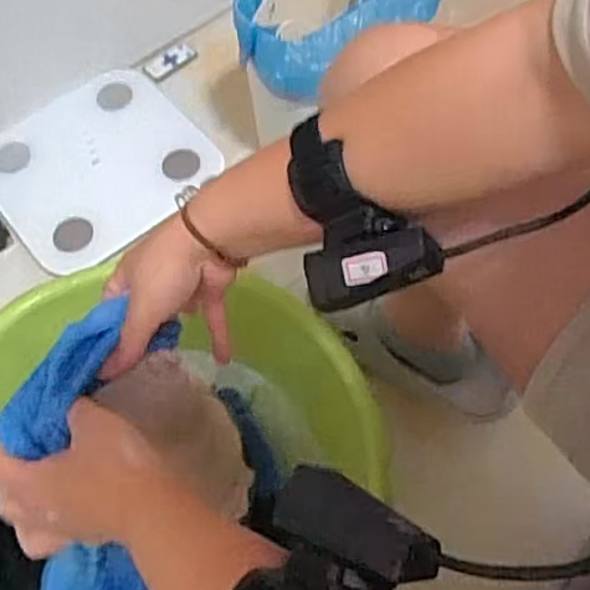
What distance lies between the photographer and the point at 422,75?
35.1cm

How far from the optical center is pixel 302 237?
0.428 metres

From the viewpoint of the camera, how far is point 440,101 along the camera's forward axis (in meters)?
0.350

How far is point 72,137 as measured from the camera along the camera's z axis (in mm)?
1047

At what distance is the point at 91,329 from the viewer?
0.481 metres

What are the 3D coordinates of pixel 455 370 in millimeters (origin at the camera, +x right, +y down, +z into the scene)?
(170, 78, 814)

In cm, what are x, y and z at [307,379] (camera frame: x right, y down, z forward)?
(1.3, 9.5, 87.6)

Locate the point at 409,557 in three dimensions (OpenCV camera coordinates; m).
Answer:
(0.045, 0.104, 0.312)

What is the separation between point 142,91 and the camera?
110.6cm

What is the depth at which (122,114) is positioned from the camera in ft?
3.539

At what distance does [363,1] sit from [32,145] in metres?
0.523

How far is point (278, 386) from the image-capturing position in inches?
34.45

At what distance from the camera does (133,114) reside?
108.3 centimetres

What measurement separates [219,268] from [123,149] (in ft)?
2.138

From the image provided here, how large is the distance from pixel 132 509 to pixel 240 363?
1.579ft

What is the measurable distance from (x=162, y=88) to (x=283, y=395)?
1.752 feet

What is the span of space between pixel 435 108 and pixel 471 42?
34 mm
